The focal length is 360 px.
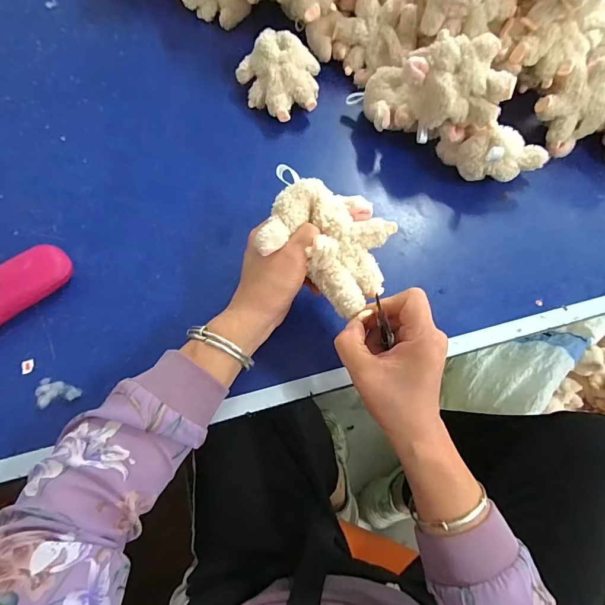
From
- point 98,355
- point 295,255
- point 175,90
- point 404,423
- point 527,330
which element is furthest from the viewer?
point 175,90

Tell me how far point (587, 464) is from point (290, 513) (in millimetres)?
383

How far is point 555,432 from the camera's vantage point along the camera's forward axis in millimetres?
493

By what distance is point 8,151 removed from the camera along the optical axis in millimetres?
464

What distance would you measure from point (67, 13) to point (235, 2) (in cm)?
26.9

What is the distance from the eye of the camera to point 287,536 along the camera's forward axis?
0.425m

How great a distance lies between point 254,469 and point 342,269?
0.982ft

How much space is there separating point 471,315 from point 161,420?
339 mm

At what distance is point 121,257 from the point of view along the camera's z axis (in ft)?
1.347

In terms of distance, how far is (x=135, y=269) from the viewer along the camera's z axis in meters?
0.407

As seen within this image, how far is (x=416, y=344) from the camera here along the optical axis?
10.75 inches

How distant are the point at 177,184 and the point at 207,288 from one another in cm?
15.9

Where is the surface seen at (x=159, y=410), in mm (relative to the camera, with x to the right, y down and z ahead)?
(-113, 86, 287)

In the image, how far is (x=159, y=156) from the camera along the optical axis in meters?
0.479

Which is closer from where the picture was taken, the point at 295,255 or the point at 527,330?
the point at 295,255

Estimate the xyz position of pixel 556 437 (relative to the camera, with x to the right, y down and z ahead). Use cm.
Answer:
(34.6, 18.4, 49.2)

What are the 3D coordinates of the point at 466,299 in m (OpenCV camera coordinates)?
(0.191, -0.004, 0.419)

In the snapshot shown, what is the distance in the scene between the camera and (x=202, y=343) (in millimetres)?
314

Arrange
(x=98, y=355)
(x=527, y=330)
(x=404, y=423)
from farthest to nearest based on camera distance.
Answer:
1. (x=527, y=330)
2. (x=98, y=355)
3. (x=404, y=423)

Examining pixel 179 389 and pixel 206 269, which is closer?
pixel 179 389

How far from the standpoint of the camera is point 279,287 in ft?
1.041

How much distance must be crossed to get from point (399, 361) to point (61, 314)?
0.345 meters

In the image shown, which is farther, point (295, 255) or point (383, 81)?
point (383, 81)
